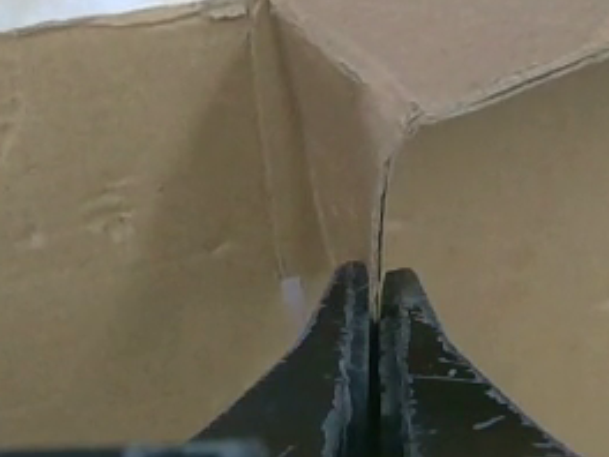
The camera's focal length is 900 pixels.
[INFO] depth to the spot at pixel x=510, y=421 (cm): 8.7
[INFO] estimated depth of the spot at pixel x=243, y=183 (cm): 18.0
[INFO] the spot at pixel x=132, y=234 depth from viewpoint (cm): 17.9
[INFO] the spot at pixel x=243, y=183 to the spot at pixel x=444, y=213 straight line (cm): 4.4
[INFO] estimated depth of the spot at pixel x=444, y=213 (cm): 19.2
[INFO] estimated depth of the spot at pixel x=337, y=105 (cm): 13.5
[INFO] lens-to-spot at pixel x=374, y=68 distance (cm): 12.2
